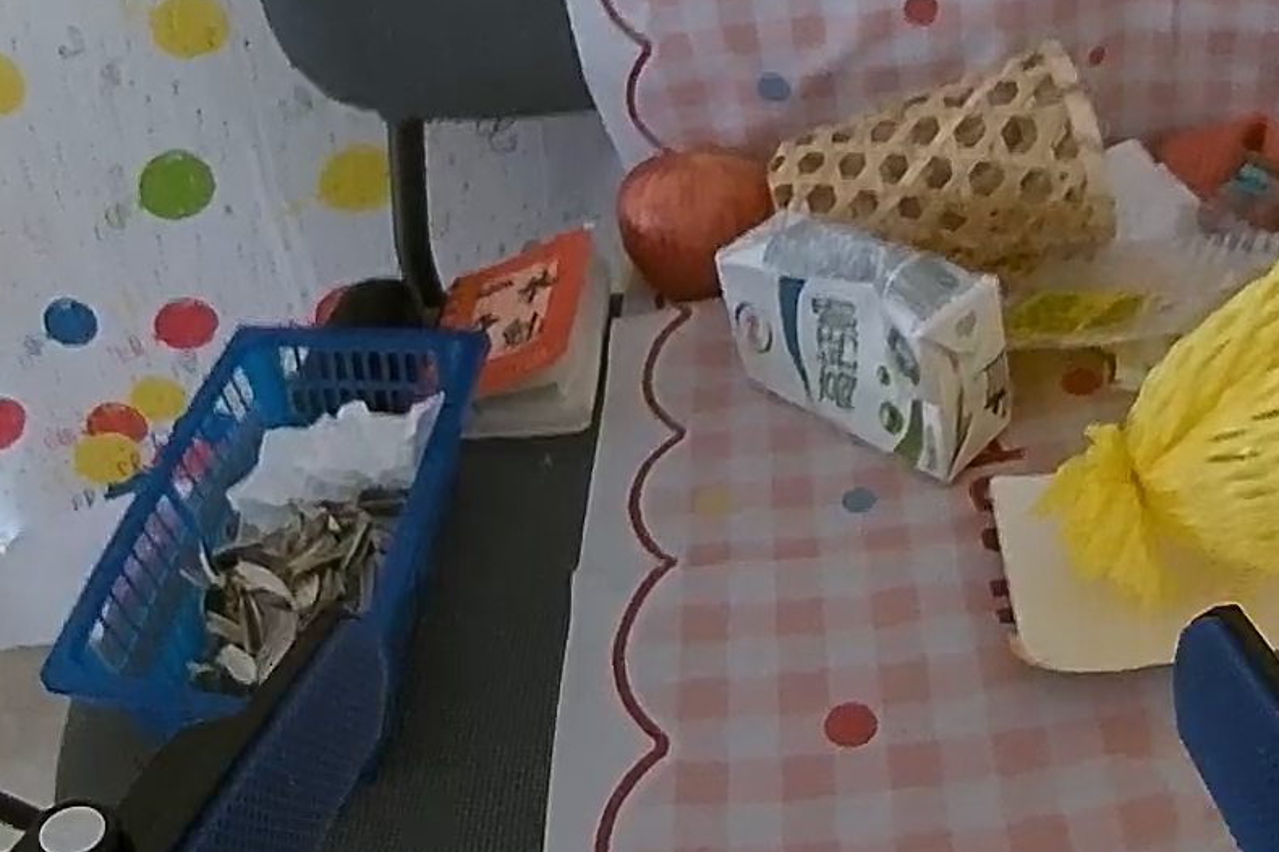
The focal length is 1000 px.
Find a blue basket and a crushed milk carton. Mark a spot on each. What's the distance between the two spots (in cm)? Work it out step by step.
Blue basket: pixel (130, 640), depth ~ 25.4 cm
Crushed milk carton: pixel (866, 332), depth ~ 33.7 cm
Gap in the image plane ~ 25.1 cm
Depth gap = 33.7 - 25.4 = 8.3 cm
Straight-line distance = sqrt(gap in the image plane**2 + depth gap**2) = sqrt(25.1**2 + 8.3**2) = 26.4 cm
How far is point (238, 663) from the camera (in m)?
0.266
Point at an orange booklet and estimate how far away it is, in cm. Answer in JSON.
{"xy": [525, 303], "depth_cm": 43.0}
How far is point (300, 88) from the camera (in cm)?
51.5
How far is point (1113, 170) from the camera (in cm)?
46.2
